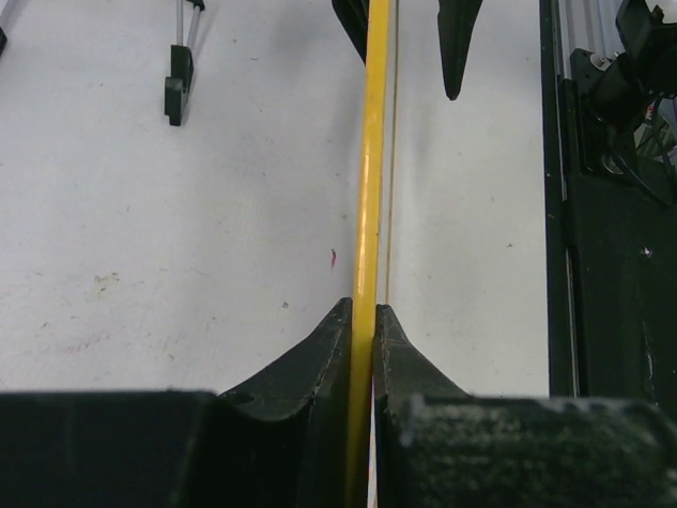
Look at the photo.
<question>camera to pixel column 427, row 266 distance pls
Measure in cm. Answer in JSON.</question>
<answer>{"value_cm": 39.2}</answer>
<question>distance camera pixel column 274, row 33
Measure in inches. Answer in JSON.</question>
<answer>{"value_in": 19.0}</answer>
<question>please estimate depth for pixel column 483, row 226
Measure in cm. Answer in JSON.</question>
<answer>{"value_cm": 42.1}</answer>
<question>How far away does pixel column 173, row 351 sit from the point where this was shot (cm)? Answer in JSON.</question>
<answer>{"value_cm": 33.0}</answer>
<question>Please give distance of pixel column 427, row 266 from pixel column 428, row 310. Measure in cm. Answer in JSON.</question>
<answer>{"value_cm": 4.0}</answer>
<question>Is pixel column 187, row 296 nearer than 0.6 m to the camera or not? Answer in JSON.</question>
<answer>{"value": true}</answer>
